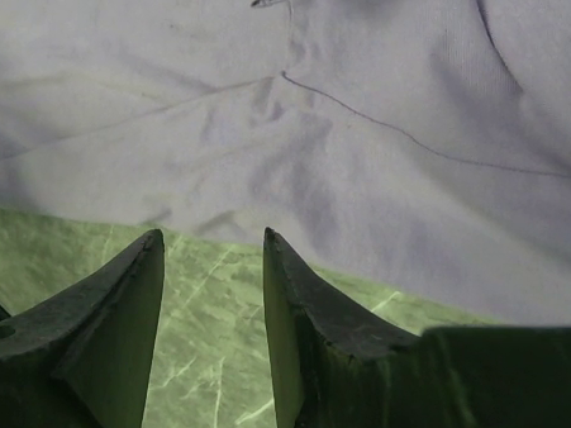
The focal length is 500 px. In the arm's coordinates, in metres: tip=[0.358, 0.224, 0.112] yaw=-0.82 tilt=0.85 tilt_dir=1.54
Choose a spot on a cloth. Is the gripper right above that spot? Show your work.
Cloth: pixel (369, 69)
Where the gripper would land: (356, 169)
Offset right in the image ~ 0.004 m
Offset up in the image ~ 0.044 m
Image right, in the arm's axes = (cos(yaw), sin(yaw)) = (cos(-0.82), sin(-0.82)) = (0.682, -0.731)
Image up, in the arm's axes = (-sin(yaw), cos(yaw)) = (0.731, 0.682)
Move = offset right * image right + offset up * image up = 0.004 * (0.682, -0.731) + 0.044 * (0.731, 0.682) = (0.035, 0.027) m
New position = tip + move = (0.358, 0.224) + (0.035, 0.027) = (0.393, 0.251) m
Distance to move = sqrt(0.035**2 + 0.027**2) = 0.044 m
Lined up (within 0.02 m)? 0.044 >= 0.02, so no
